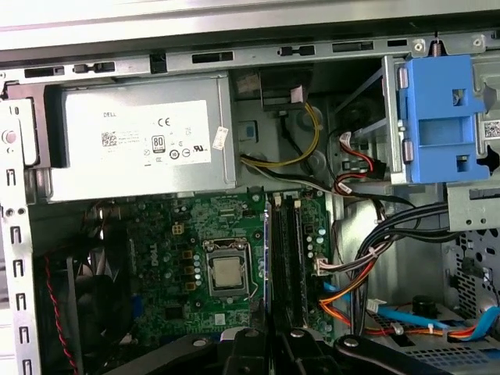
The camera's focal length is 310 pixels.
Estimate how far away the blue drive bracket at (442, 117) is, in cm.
20.0
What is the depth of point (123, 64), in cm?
20.2
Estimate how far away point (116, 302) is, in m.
0.29
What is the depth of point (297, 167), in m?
0.36
